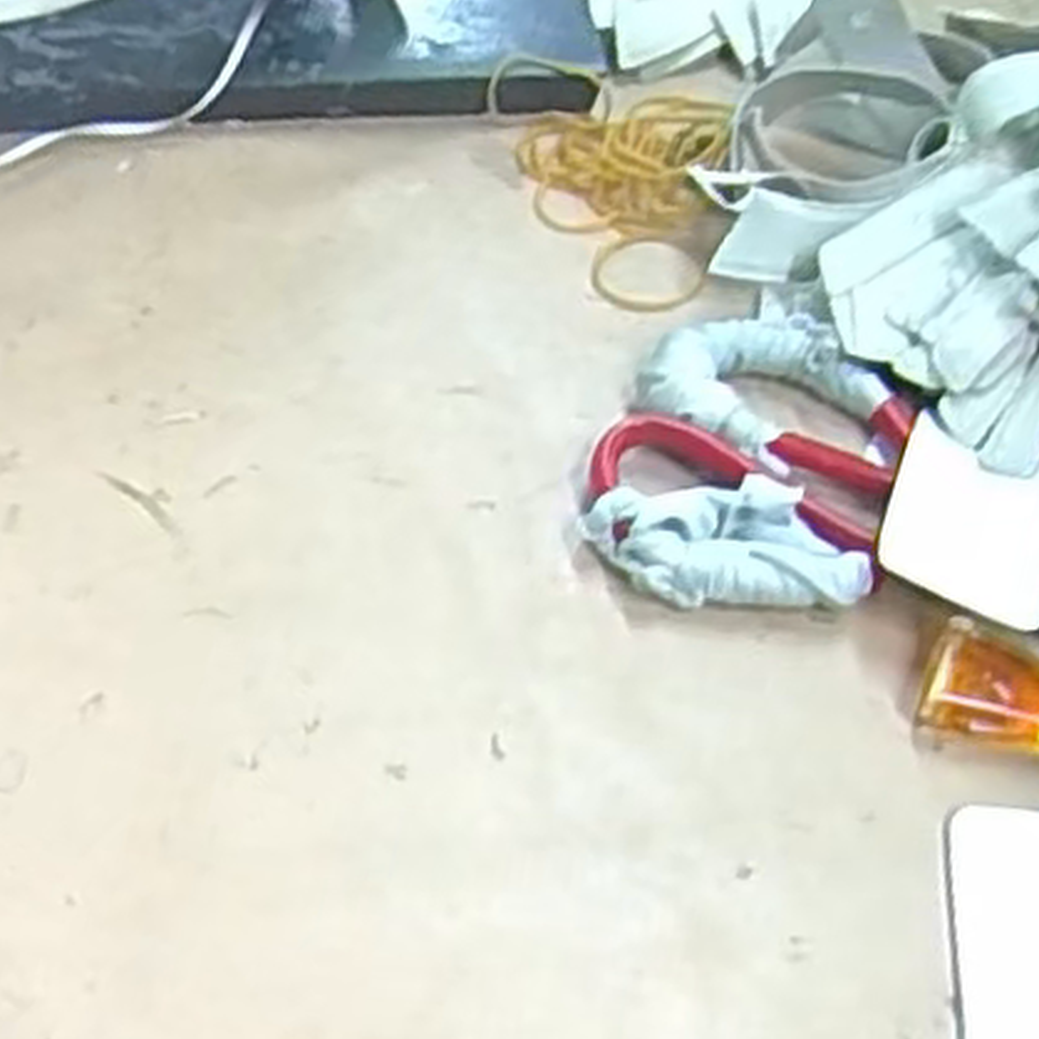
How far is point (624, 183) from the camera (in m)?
0.55
